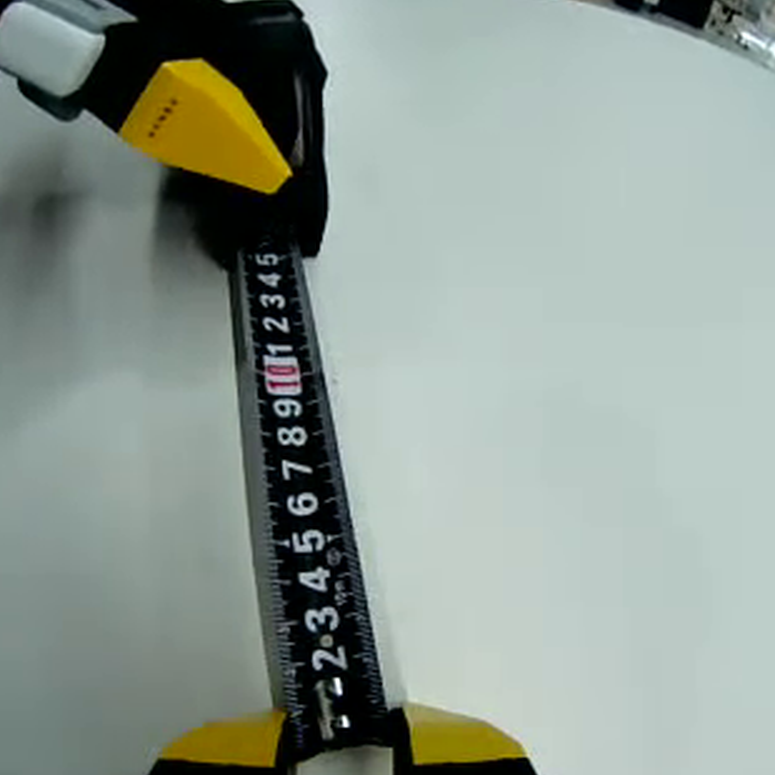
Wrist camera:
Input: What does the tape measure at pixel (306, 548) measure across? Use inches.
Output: Just about 1.0in.
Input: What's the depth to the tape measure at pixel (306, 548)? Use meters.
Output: Depth: 0.128m.
